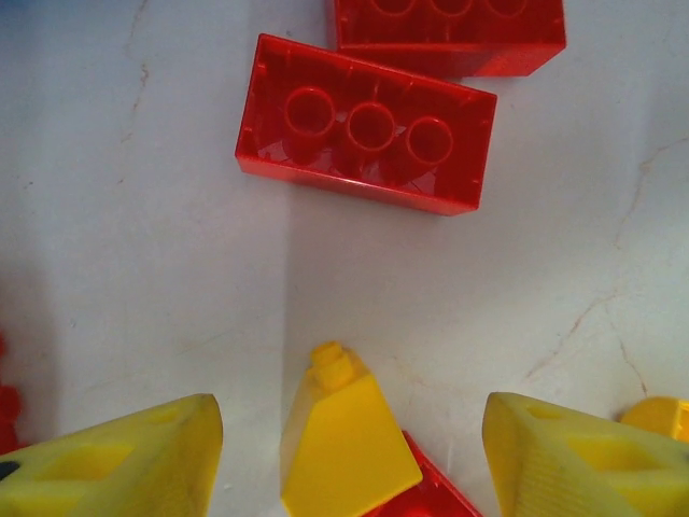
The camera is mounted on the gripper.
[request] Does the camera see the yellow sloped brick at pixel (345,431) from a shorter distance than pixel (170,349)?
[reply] Yes.
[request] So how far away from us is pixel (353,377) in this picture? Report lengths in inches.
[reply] Around 3.9 in.
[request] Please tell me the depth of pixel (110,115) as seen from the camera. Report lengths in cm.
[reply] Around 11.9 cm.
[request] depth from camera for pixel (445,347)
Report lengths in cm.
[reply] Around 13.3 cm.
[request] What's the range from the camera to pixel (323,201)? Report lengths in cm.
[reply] Around 12.8 cm.
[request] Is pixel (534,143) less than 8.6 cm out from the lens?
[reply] No.
